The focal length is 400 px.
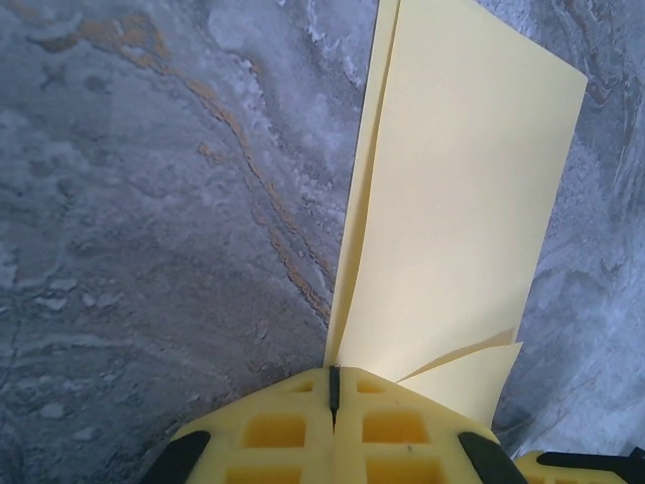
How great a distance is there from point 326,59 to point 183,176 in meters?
0.03

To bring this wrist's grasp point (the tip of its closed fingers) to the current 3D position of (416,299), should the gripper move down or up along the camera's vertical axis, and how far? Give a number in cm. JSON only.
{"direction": "up", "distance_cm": 1.9}

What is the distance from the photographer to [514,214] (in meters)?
0.13

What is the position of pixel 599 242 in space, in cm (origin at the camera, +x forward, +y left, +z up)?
(19.2, -13.3, 0.0)

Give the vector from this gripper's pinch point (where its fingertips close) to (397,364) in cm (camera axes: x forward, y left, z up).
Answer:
(1.8, -1.8, 0.1)

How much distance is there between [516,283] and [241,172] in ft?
0.39

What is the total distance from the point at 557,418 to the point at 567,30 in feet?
0.66

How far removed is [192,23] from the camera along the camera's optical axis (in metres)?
0.06

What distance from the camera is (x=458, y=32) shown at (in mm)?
93

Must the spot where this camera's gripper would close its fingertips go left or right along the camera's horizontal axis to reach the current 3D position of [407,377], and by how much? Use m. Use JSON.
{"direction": "right", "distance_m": 0.022}

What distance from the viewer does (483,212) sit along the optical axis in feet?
0.39

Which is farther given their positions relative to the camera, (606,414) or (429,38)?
(606,414)

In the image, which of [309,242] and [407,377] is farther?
[407,377]

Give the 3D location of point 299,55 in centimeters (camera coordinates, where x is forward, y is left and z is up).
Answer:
(7.0, 0.5, 3.3)

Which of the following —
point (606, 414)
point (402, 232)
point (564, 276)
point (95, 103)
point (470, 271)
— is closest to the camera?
point (95, 103)

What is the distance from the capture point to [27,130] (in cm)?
4.9

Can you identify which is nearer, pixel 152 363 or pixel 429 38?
pixel 152 363

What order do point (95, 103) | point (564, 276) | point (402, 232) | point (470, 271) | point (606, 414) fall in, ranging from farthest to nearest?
point (606, 414) → point (564, 276) → point (470, 271) → point (402, 232) → point (95, 103)

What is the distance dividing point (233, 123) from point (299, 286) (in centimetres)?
3.5

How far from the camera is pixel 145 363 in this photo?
66 mm

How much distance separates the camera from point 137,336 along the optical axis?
6.4cm

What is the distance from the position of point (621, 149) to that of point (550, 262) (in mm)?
70

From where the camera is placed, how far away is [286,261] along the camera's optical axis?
79mm

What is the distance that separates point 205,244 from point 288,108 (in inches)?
1.11

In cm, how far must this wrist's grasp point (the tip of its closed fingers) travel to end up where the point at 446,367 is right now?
5.2

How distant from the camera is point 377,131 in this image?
8.5 centimetres

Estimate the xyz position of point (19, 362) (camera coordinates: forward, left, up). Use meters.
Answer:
(0.054, 0.043, -0.017)
